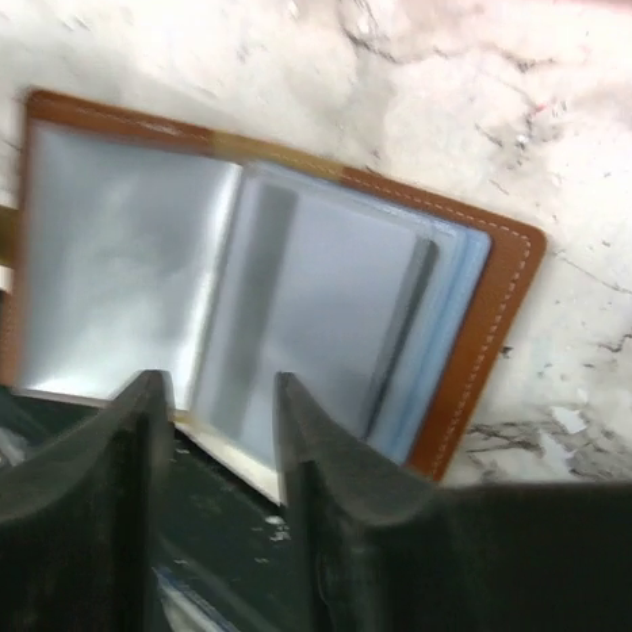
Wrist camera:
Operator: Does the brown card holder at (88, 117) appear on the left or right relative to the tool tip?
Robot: Left.
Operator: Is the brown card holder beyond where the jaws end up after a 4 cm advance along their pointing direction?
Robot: Yes.
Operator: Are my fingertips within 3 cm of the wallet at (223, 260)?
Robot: No.
